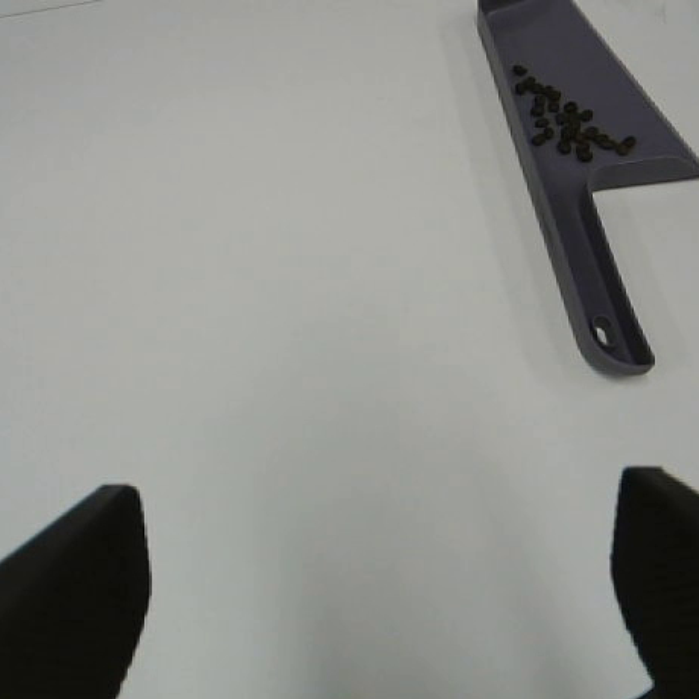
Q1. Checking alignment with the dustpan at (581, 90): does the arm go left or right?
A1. right

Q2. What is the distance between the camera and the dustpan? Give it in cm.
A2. 49.2 cm

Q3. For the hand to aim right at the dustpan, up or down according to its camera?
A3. up

